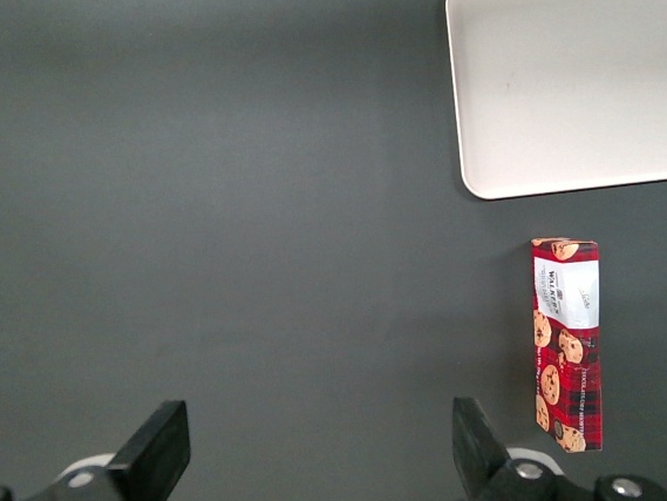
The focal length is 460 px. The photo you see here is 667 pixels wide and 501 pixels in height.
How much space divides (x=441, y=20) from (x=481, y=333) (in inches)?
15.38

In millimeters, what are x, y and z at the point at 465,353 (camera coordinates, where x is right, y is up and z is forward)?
(170, -132, 575)

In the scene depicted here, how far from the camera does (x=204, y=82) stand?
1.878ft

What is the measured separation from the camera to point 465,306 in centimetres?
57.1

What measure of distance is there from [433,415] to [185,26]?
58.3 centimetres

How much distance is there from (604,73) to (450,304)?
0.337 meters

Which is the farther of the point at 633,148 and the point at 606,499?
the point at 633,148

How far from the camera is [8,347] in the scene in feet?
2.022

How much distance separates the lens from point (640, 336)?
1.831 ft

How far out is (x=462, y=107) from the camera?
55.3 centimetres

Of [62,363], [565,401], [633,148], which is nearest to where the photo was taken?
[565,401]

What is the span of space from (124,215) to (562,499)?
0.597 metres

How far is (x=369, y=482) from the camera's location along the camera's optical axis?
595 mm

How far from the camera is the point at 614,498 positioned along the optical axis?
0.291 ft

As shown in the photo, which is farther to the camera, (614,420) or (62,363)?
(62,363)

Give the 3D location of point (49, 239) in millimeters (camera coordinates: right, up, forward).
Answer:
(-368, 14, 601)

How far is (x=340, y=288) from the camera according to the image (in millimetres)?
580
